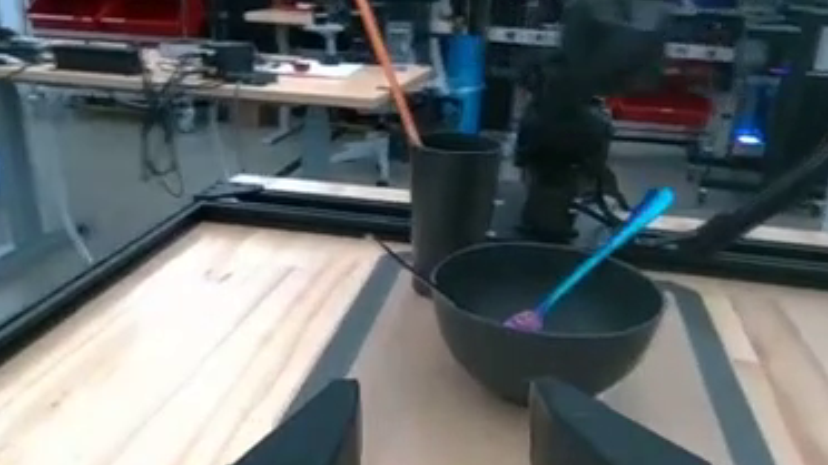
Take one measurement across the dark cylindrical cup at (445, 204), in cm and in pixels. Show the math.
True size ≈ 6.5 cm
Endpoints: (412, 204), (493, 204)
Apparent size = 493 - 412 = 81 px
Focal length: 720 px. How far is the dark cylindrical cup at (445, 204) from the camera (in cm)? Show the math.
Distance = focal length × true size / apparent size = 720 × 6.5 / 81 = 57.8 cm
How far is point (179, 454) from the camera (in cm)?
41.4
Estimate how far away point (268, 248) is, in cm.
71.4
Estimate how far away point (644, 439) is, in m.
0.082
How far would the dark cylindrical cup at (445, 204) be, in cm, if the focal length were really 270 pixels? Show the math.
Distance = focal length × true size / apparent size = 270 × 6.5 / 81 = 21.7 cm
